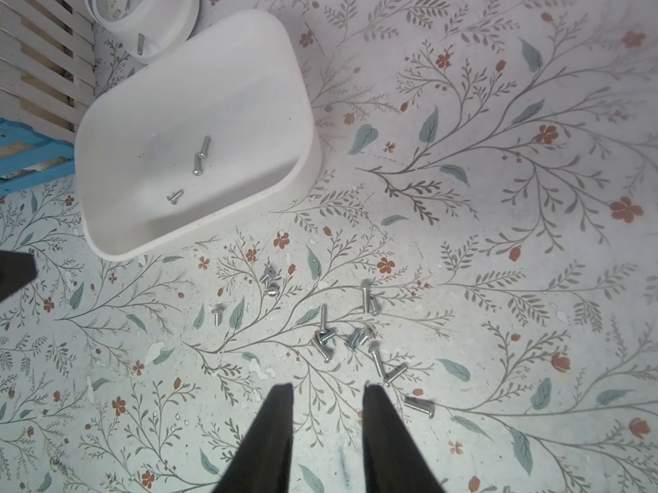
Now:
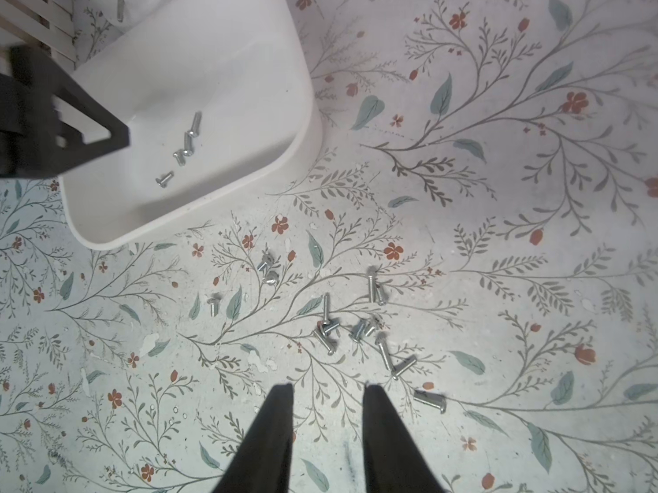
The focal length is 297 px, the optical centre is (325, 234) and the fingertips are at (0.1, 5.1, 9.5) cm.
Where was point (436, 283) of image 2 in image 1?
[424, 295]
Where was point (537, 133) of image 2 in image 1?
[513, 160]
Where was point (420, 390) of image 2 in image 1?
[410, 397]
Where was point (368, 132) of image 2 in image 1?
[363, 157]
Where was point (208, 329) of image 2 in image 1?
[211, 338]
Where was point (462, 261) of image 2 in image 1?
[448, 275]
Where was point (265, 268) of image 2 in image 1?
[267, 281]
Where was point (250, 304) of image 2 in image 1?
[251, 314]
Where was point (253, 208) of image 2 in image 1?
[256, 224]
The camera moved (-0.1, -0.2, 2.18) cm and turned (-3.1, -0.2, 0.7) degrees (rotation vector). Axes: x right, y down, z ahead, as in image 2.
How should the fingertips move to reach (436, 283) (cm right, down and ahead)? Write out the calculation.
Same point in image 1: (424, 295)
Lens distortion: small
Corrected for the turn = (424, 295) rotated by (3.1, 0.2, -0.7) degrees = (425, 277)
Shift in x = 425 - 436 = -11 px
Pixels from centre = 425 - 325 = 100 px
Depth = (focal length · move right - pixels from centre · move ahead) / shift = (297 · (-0.1) - 100 · 2.18) / (-11) = (-29.7 - 218) / (-11) = -247.7 / (-11) = 22.5 cm
Right of the camera ≈ 8.4 cm
Down from the camera ≈ 3.4 cm
Offset = (right, down, depth) - fingertips = (8.4, 3.4, 22.5) - (0.1, 5.1, 9.5) = (8.3, -1.7, 13.0) cm
Between the fingers? no
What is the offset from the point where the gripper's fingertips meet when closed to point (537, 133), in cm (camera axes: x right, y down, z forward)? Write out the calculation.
Same point in image 1: (513, 160)
Lens distortion: small
Corrected for the turn = (513, 160) rotated by (3.1, 0.2, -0.7) degrees = (516, 140)
Shift in x = 516 - 537 = -21 px
Pixels from centre = 516 - 325 = 191 px
Depth = (focal length · move right - pixels from centre · move ahead) / shift = (297 · (-0.1) - 191 · 2.18) / (-21) = (-29.7 - 416.38) / (-21) = -446.08 / (-21) = 21.2 cm
Right of the camera ≈ 15.1 cm
Down from the camera ≈ -6.8 cm
Offset = (right, down, depth) - fingertips = (15.1, -6.8, 21.2) - (0.1, 5.1, 9.5) = (15.0, -11.9, 11.7) cm
Between the fingers? no
